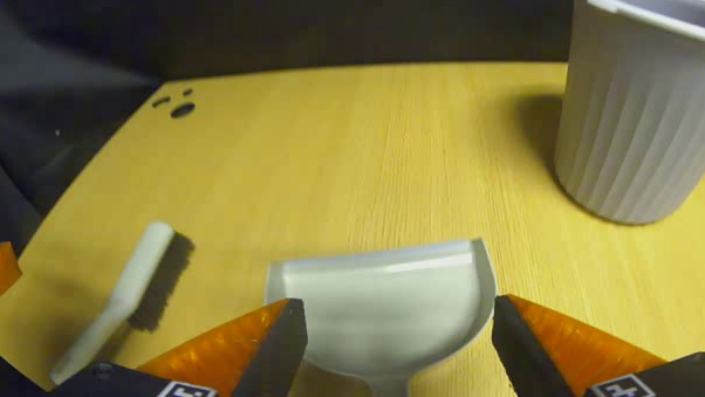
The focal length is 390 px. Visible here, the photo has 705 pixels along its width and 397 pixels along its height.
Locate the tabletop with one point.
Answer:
(369, 150)

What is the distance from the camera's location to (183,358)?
9.8cm

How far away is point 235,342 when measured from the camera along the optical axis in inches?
4.37

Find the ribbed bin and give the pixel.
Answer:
(656, 103)

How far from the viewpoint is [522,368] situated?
10.1 cm

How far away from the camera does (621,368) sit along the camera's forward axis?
7.5 cm
